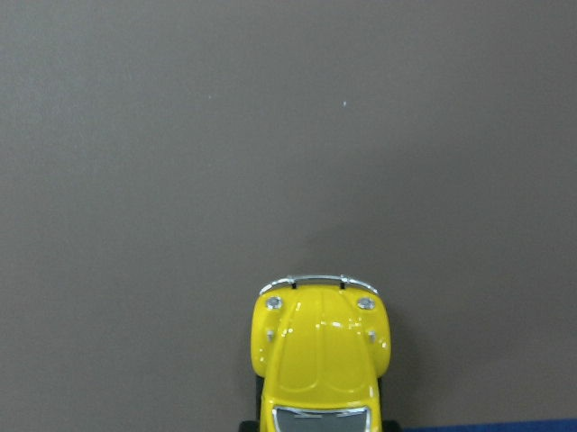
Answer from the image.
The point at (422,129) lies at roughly 18cm from the camera.
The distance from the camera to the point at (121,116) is 18cm.
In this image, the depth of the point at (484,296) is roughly 17cm.
